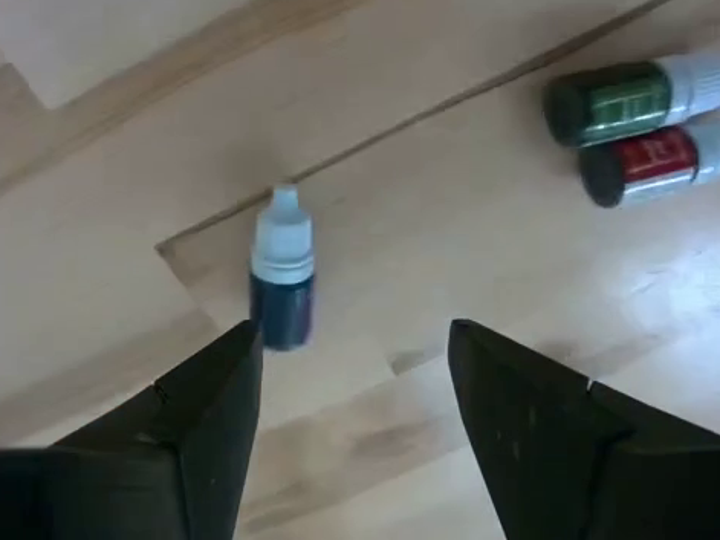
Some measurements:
**Sliding the small bottle seen at (613, 103) straight sideways in the image until it meets the white cap seen at (283, 259), which direction would it travel: right or left? Return JSON.**
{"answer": "left"}

**If I rotate the picture 270 degrees clockwise, is the gripper below or above the small bottle seen at (613, 103)? Return JSON.**
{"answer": "below"}

**If a banner gradually covered the image from the top down, which of the small bottle seen at (613, 103) or the white cap seen at (283, 259) would be hidden first? Return JSON.**
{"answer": "the small bottle"}

